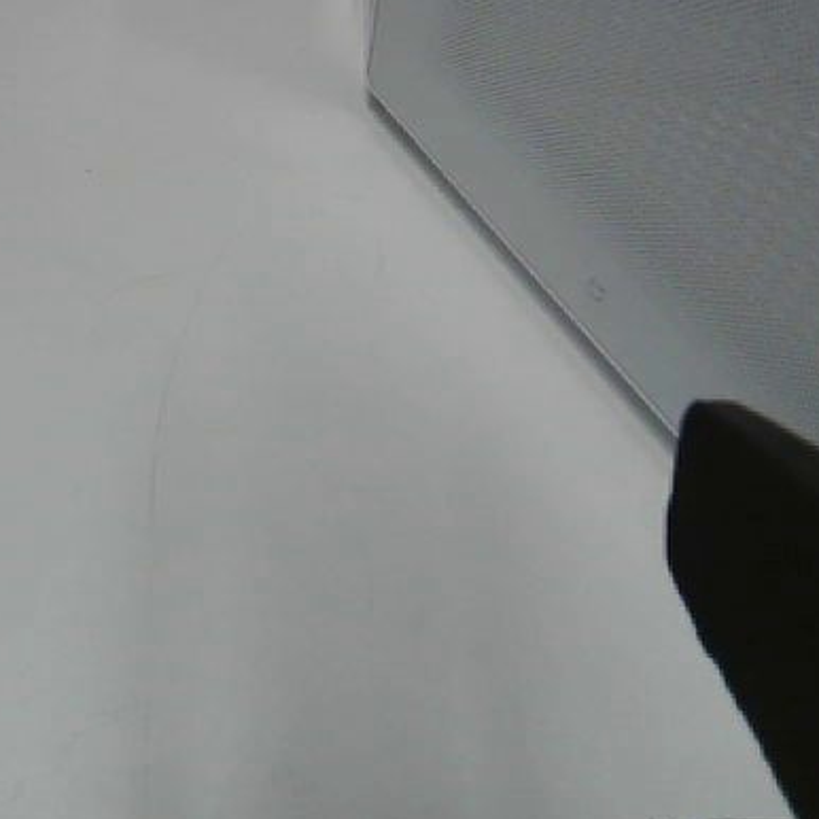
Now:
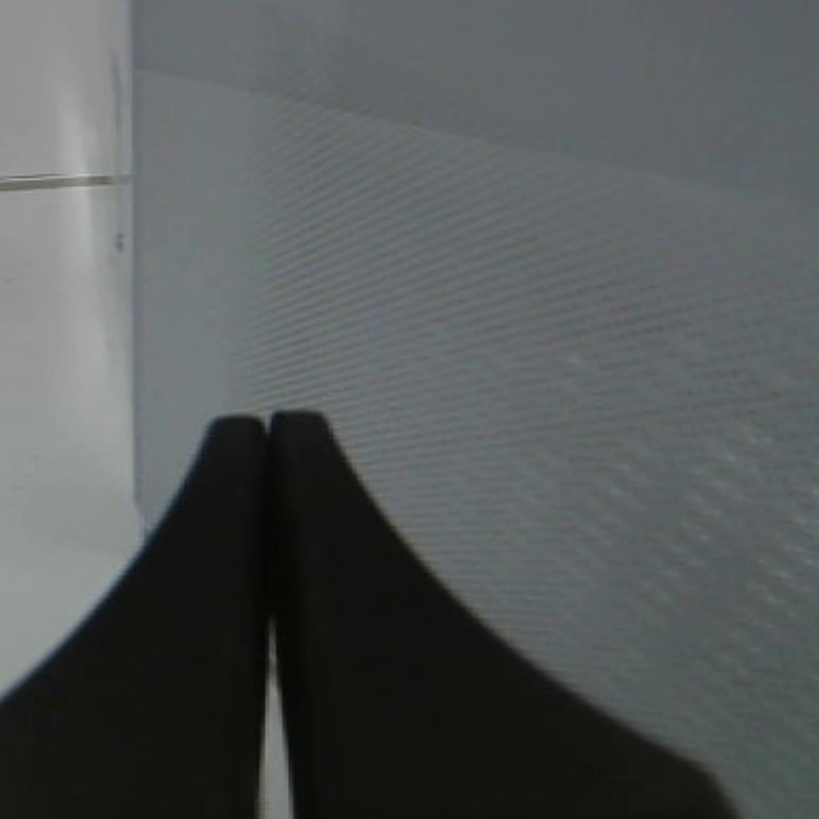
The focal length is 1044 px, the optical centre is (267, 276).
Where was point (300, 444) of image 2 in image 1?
on the gripper
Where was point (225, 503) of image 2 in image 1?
on the gripper
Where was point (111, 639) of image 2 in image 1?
on the gripper
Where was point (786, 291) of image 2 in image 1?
out of view
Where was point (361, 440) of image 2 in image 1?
[509, 7]
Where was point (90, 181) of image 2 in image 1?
out of view
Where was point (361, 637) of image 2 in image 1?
on the gripper
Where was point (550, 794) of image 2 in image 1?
on the gripper
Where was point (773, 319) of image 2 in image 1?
out of view
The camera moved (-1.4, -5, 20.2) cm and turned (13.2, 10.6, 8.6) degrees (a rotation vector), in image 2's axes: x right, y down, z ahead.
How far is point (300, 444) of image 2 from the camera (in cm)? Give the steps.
Match in image 1: it moves with the camera, so can't triangulate
Depth by eye ≈ 11.1 cm
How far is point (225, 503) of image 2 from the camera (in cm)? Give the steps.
Match in image 1: it moves with the camera, so can't triangulate
Depth by eye ≈ 9.6 cm
